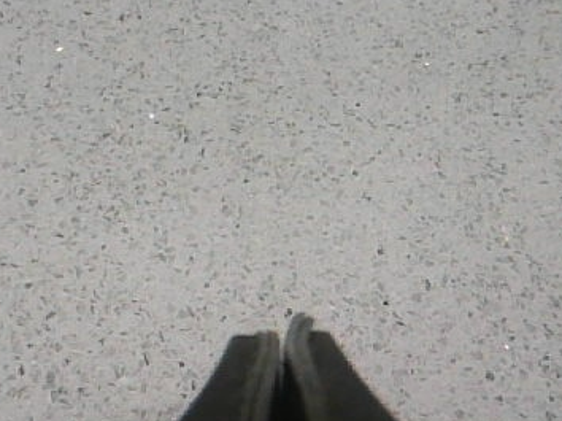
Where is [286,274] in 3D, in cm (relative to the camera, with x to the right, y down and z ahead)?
(0.2, 2.2, 26.7)

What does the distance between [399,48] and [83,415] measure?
7.45 inches

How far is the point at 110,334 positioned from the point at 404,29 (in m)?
0.176

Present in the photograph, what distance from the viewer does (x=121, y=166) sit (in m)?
0.283

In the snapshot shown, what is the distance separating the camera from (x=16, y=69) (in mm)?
300

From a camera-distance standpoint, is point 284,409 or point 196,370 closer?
point 284,409

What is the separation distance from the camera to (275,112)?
0.301 meters

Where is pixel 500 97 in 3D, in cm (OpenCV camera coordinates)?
(8.9, -4.5, 31.4)

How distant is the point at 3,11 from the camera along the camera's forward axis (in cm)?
31.4

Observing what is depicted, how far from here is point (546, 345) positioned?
0.859 ft

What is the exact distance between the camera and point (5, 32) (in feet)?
1.013

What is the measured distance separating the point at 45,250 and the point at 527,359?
0.165 metres

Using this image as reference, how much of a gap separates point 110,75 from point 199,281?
95mm

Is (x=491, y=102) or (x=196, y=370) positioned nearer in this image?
(x=196, y=370)

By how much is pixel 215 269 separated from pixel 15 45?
12.5cm

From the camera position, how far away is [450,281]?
271 millimetres

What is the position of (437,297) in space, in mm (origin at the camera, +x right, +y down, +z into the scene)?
(54, 30, 267)

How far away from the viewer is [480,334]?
0.859 feet

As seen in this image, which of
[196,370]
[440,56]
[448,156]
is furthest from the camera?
[440,56]

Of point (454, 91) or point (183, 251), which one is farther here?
point (454, 91)

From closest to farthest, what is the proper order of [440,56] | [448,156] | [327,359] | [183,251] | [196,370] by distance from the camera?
1. [327,359]
2. [196,370]
3. [183,251]
4. [448,156]
5. [440,56]

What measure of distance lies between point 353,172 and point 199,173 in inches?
2.25

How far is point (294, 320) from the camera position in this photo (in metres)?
0.257
